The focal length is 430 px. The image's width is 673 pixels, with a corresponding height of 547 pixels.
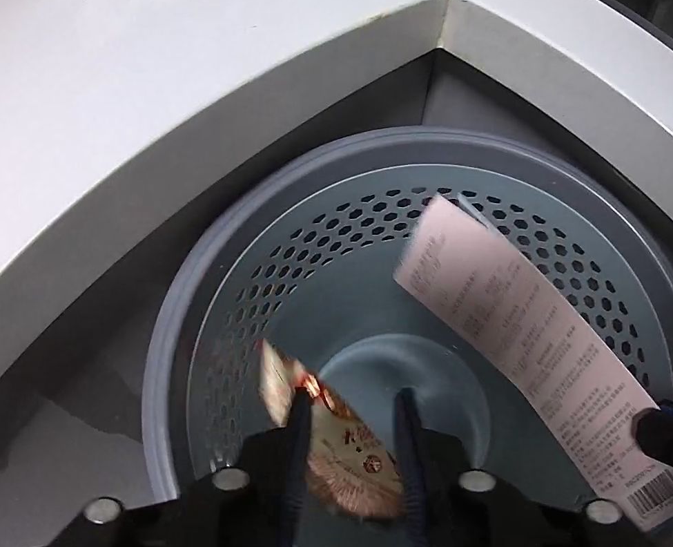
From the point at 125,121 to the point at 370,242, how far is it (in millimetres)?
171

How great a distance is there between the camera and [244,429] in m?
0.223

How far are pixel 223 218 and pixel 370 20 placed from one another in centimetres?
10.4

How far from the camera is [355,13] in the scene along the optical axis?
5.92 inches

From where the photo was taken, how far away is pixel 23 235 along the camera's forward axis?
4.17 inches

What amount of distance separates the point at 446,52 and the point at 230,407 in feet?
0.747

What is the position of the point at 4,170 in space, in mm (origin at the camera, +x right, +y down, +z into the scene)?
(-125, -40, 120)

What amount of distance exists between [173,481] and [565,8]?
28.3 centimetres

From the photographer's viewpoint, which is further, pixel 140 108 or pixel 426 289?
pixel 426 289

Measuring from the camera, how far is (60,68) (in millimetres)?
146

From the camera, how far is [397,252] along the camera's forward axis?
0.278 meters

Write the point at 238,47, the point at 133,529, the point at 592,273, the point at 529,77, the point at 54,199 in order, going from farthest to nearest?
the point at 592,273 > the point at 529,77 > the point at 238,47 > the point at 54,199 > the point at 133,529

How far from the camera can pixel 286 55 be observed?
0.449 ft

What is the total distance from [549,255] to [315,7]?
19.3 centimetres

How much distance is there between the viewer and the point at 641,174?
0.150 metres

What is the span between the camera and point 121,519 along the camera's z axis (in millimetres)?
61

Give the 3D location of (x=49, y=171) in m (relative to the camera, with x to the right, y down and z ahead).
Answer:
(-0.097, -0.036, 0.117)

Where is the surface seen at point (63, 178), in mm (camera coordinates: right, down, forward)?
(-89, -32, 115)

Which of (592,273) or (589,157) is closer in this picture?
(589,157)

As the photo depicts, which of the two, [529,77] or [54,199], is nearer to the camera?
[54,199]

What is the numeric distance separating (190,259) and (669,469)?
0.210 metres

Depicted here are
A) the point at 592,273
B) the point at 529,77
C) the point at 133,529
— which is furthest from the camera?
the point at 592,273

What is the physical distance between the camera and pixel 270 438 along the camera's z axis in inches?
3.73
